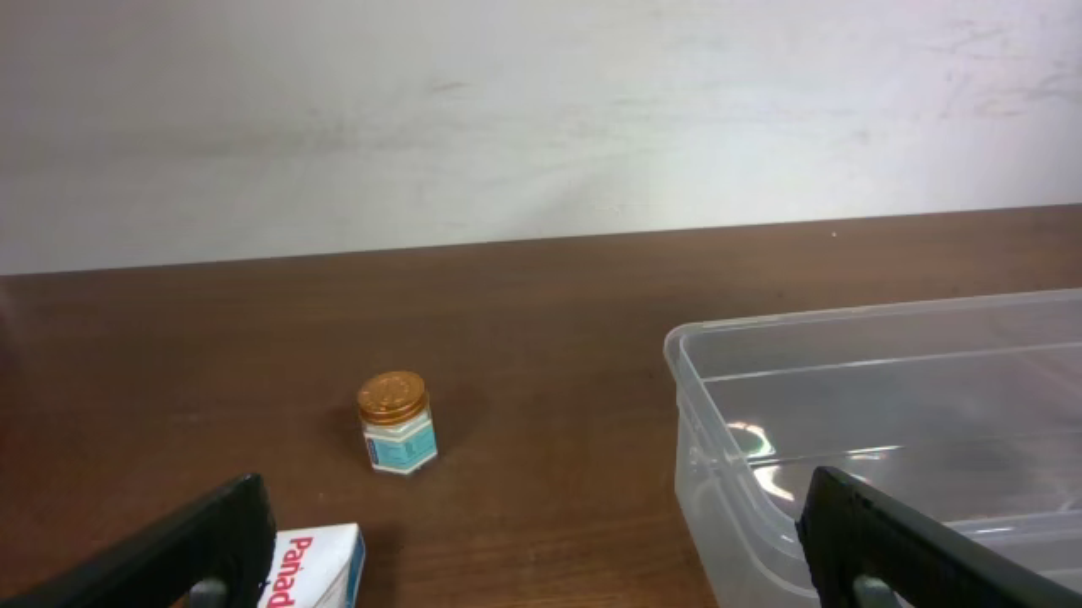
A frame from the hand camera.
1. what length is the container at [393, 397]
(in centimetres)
Taking its longest dimension, the container at [393, 397] measures about 6.0 cm.
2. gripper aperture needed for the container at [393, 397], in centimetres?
The estimated width of the container at [393, 397] is 3.7 cm.
